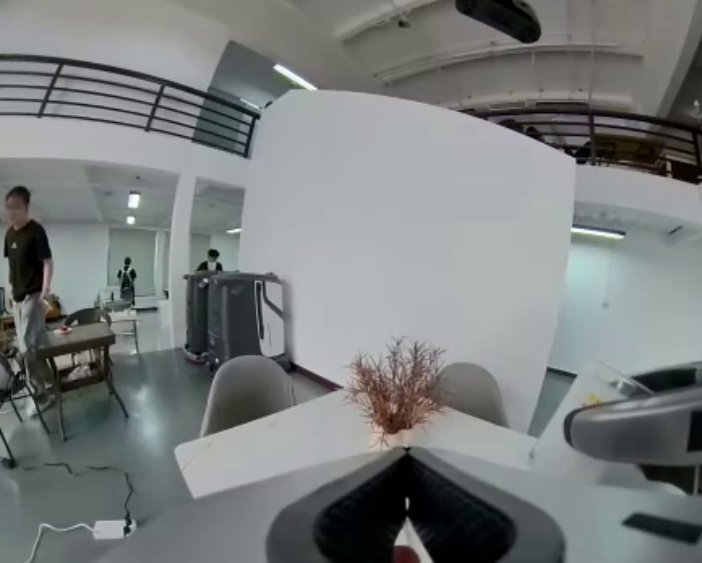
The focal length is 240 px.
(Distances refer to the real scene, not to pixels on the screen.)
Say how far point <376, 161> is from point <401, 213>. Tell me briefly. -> My estimate is 0.56 metres.
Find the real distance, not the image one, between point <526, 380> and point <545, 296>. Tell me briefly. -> I'd say 0.52 metres.
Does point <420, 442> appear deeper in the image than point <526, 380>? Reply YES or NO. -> NO
